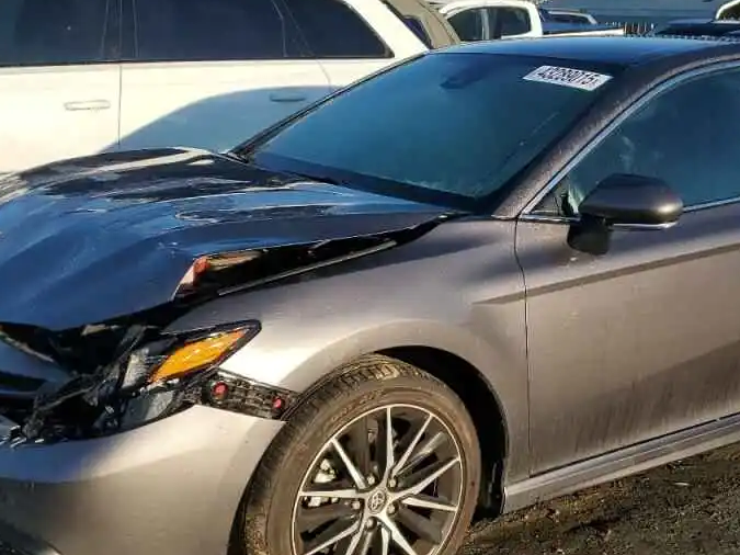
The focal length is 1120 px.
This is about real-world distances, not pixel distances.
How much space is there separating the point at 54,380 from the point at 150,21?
4094mm

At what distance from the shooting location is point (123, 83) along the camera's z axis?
6.44 meters

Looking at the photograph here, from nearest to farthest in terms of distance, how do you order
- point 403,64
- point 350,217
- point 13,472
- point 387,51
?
point 13,472
point 350,217
point 403,64
point 387,51

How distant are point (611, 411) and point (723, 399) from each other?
55 centimetres

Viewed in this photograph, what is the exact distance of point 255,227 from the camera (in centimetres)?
313

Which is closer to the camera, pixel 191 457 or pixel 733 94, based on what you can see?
pixel 191 457

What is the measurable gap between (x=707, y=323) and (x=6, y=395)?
219 cm

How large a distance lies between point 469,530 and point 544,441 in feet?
1.62

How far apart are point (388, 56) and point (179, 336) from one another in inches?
188

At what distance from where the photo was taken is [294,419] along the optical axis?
285 cm

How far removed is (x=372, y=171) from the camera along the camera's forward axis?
3.85m

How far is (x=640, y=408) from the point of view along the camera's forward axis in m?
3.57

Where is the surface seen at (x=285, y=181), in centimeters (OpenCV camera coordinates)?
(-28, -32, 376)

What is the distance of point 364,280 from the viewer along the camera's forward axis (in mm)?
3031

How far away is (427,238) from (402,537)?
856 mm

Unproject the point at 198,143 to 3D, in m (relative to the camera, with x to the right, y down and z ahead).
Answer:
(-0.98, -0.78, 6.62)

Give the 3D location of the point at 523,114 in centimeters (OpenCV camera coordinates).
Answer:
(52, -55, 379)

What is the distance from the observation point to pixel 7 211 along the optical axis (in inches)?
141

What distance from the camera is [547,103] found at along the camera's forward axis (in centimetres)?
378

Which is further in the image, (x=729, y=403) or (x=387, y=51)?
(x=387, y=51)

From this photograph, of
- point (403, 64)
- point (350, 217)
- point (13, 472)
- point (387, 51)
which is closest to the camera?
point (13, 472)

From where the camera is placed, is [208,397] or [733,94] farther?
[733,94]

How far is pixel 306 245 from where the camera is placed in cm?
307
